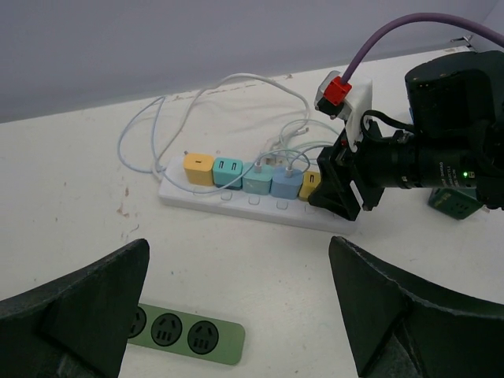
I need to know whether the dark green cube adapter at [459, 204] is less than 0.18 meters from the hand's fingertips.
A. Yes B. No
B

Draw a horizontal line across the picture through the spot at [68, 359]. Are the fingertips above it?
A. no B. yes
B

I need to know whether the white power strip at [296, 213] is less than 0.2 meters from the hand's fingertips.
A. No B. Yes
A

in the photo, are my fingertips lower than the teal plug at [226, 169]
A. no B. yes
B

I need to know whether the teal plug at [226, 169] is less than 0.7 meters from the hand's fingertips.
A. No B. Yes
B

